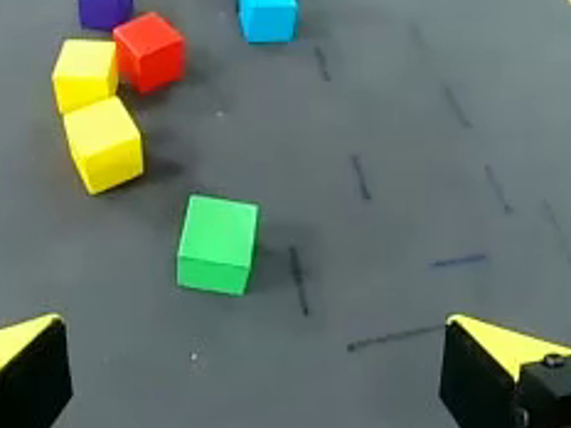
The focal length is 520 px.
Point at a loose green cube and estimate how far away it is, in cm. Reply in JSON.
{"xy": [222, 242], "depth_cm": 20.7}
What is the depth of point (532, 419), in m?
0.066
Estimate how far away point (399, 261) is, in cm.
24.7
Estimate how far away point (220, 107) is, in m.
0.297
